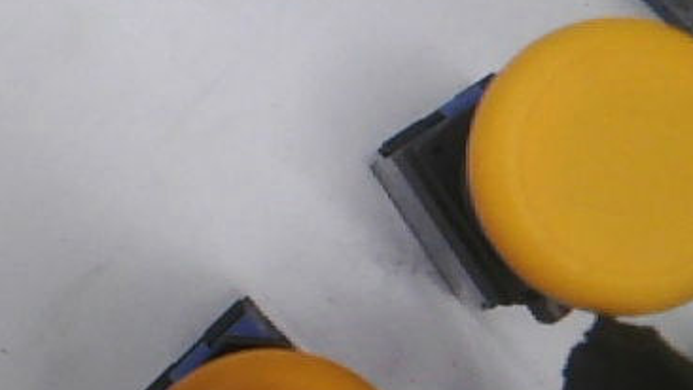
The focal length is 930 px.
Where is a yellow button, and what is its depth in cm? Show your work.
Position in the image: (621, 163)
Edge pixels: (619, 19), (619, 313)
Size in the image = 313 − 19 = 294 px
Real size ≈ 3.8 cm
Distance = focal length × real size ÷ size in the image = 930 × 3.8 ÷ 294 = 12.0 cm
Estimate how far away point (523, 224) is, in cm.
11.6
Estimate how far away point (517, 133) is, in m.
0.117
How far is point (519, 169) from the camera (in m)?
0.117
